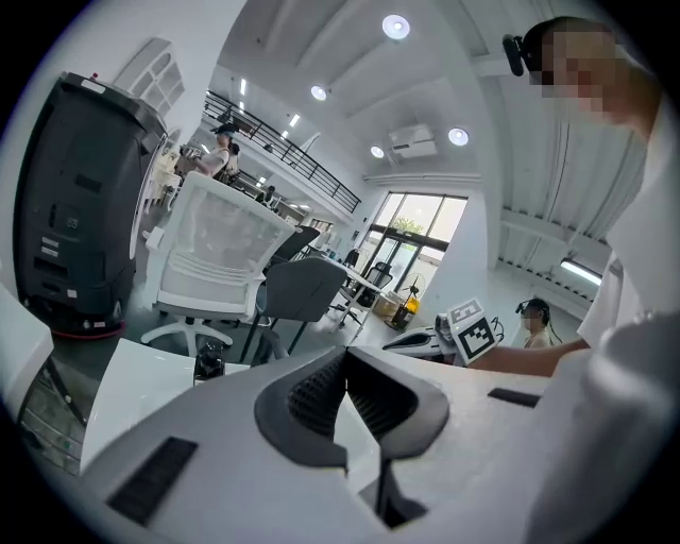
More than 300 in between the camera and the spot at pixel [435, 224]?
no
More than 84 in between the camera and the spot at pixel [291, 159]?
yes
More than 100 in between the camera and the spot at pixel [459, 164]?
yes
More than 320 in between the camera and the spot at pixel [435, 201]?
no
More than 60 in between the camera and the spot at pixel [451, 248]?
yes
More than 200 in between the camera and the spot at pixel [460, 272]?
no
